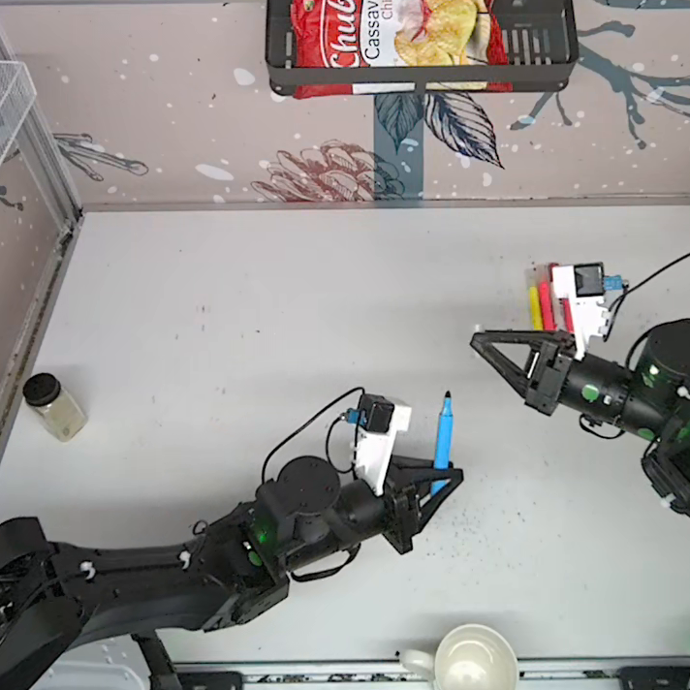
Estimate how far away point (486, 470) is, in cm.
92.3
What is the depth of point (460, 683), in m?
0.762
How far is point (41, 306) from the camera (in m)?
1.166
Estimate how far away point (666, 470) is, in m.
0.610
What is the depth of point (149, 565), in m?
0.540
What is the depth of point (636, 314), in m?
1.084
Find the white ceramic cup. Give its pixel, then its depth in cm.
(474, 665), 76.8 cm
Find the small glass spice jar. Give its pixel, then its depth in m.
(47, 397), 0.881 m
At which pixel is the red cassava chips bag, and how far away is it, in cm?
(361, 23), 89.9 cm
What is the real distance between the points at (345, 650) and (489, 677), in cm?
16.0
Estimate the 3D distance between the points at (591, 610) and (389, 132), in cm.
75.2
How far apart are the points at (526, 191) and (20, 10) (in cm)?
84.8
